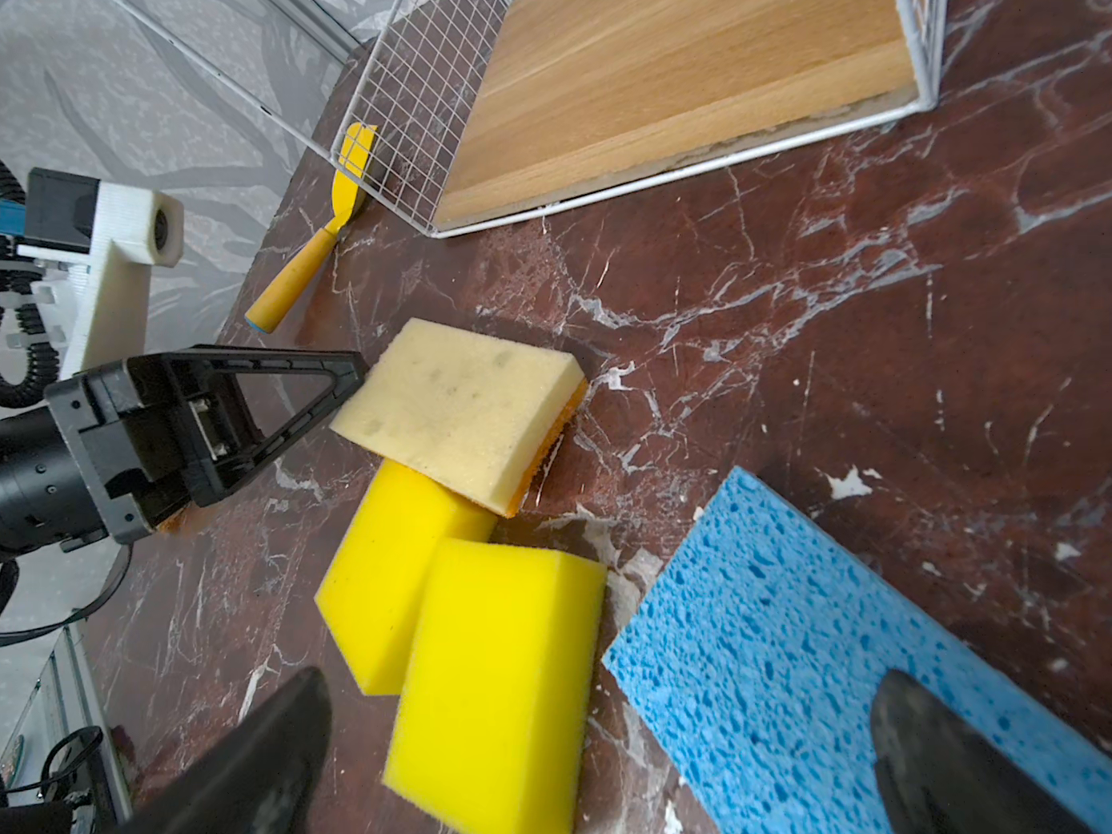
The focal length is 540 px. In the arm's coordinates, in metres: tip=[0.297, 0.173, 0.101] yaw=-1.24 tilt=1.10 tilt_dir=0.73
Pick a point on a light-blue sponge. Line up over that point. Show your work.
Light-blue sponge: at (760, 645)
Going straight down, the gripper lands at: (758, 693)
Gap right in the image ≈ 0.003 m
Gap up in the image ≈ 0.011 m
Image right, in the arm's axes = (cos(yaw), sin(yaw)) = (cos(-1.24), sin(-1.24)) = (0.325, -0.946)
Image up, in the arm's axes = (-sin(yaw), cos(yaw)) = (0.946, 0.325)
Move = gap right · image right + gap up · image up = 0.003 · (0.325, -0.946) + 0.011 · (0.946, 0.325) = (0.011, 0.001) m
Target = tip + move = (0.297, 0.173) + (0.011, 0.001) = (0.308, 0.174) m
Distance to move = √(0.011² + 0.001²) = 0.011 m
Lined up before the move (within 0.02 m)? 0.011 < 0.02, so yes
